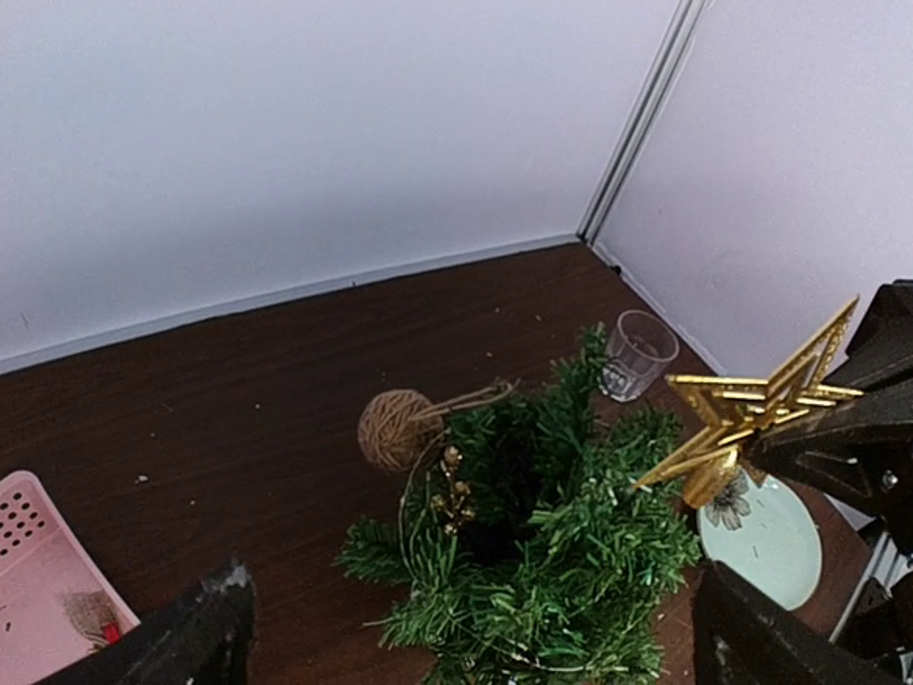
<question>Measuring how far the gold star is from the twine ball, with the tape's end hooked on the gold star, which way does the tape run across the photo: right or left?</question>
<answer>Left.</answer>
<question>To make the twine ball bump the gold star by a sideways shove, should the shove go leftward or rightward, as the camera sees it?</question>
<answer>Rightward.</answer>
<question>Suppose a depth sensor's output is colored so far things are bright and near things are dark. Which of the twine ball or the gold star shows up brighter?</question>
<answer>The twine ball.</answer>
